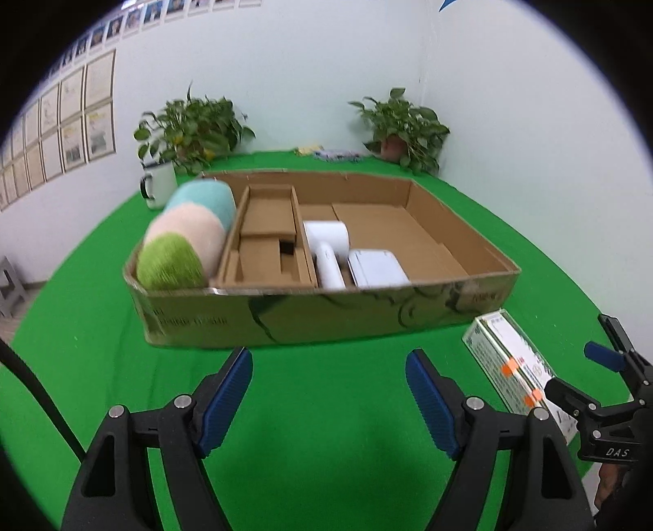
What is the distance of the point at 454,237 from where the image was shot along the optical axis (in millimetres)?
388

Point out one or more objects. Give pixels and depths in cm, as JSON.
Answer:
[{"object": "shallow cardboard box", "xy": [327, 315], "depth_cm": 21.6}, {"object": "white mug", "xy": [157, 184], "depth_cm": 45.6}, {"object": "white hair dryer", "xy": [329, 249], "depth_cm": 29.9}, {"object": "striped plush roll", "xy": [184, 241], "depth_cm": 18.4}, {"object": "cardboard insert", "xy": [265, 245], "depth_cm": 30.0}]

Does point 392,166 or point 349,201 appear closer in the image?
point 349,201

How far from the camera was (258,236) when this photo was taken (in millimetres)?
306

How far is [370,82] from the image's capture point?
96.3 centimetres

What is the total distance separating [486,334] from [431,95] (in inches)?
49.61

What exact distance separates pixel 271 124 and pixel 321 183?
843mm

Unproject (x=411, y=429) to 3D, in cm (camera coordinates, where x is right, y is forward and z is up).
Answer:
(7.1, 17.9, -13.0)

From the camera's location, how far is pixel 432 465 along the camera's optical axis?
0.151 m

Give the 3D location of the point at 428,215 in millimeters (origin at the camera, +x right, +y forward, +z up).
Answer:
(200, 459, 131)

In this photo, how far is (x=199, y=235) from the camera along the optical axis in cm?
20.4

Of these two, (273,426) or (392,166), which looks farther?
(392,166)

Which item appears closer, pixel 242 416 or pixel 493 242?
pixel 242 416

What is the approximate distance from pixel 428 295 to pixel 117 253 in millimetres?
516

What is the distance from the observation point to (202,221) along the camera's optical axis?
0.218m

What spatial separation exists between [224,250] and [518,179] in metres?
0.848

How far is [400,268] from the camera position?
0.309m

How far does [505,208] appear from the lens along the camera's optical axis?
661 millimetres
